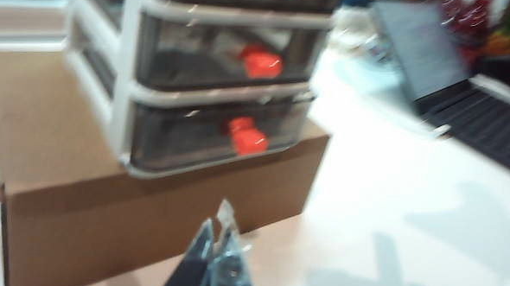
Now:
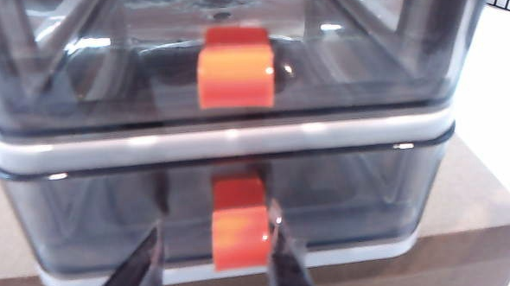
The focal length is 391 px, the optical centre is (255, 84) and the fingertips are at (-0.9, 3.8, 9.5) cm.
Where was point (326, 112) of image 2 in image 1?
[277, 83]
